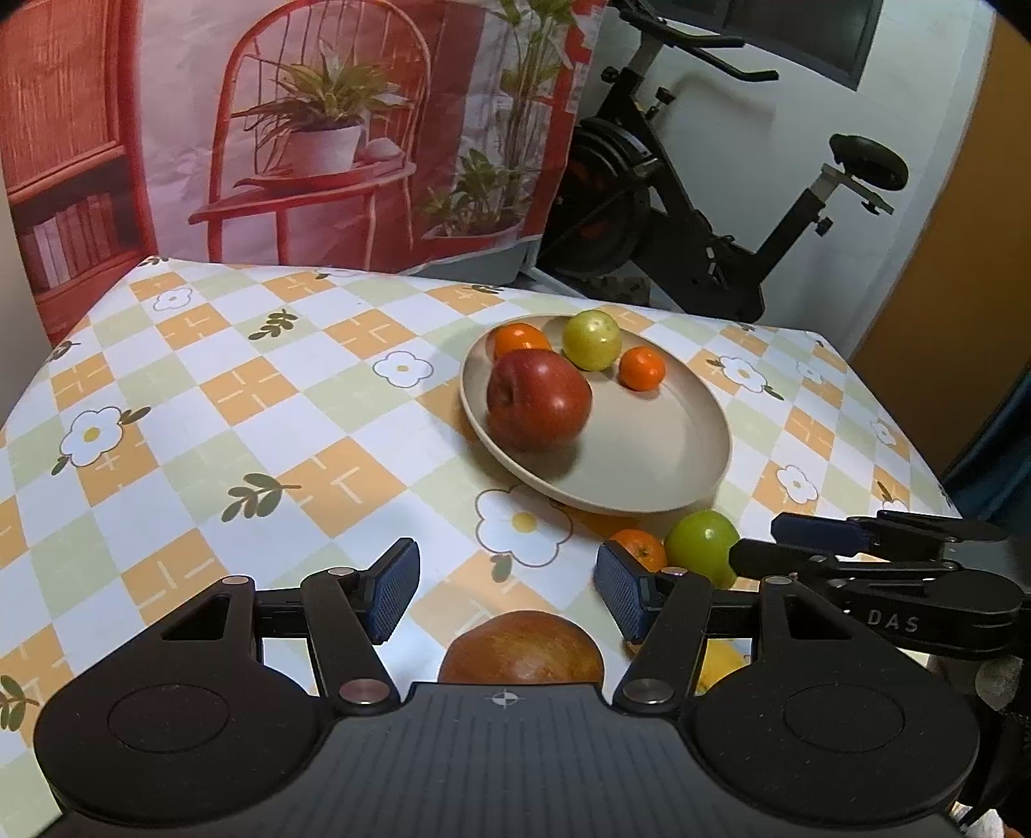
- depth of the green fruit at (592, 341) (centimeters): 35.8
- true width of the green fruit at (592, 341) (centimeters): 4.5
- camera proximity the exercise bike vs the red apple: red apple
- the red apple span across (centimeters): 6.2
- the orange at (642, 368) to the red apple at (539, 397) dist (centimeters): 13.3
- width of the orange at (642, 368) in scene (centimeters): 3.8
